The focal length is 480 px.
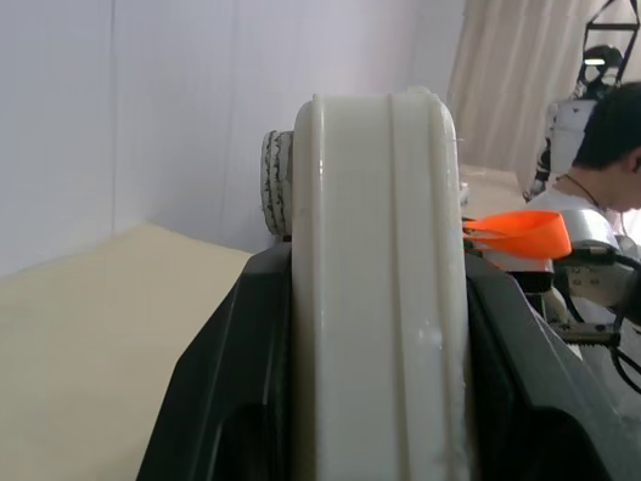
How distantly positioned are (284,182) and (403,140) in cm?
2.3

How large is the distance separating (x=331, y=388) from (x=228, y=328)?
0.053 feet

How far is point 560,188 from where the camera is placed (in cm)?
125.7

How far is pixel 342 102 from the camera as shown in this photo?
3.27 inches

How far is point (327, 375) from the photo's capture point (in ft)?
0.217

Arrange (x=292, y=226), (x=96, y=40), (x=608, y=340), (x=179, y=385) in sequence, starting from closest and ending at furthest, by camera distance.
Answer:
(x=179, y=385), (x=292, y=226), (x=608, y=340), (x=96, y=40)

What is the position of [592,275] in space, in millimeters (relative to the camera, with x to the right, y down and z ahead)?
(198, 25, 343)

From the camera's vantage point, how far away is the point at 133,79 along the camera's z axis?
793 mm

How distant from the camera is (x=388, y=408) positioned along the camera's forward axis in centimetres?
6.4

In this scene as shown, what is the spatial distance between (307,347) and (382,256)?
17mm

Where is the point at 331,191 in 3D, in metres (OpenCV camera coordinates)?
(0.002, -0.008, 0.077)

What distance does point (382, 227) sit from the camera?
7.4 cm

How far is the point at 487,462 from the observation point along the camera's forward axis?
0.061 m

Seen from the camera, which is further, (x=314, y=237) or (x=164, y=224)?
(x=164, y=224)

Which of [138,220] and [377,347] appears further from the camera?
[138,220]

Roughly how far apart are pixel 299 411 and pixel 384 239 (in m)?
0.028

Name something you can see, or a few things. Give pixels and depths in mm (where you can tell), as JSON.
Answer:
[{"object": "box", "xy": [378, 304], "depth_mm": 69}, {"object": "seated person", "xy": [620, 181]}]

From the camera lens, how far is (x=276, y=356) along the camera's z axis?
61 mm
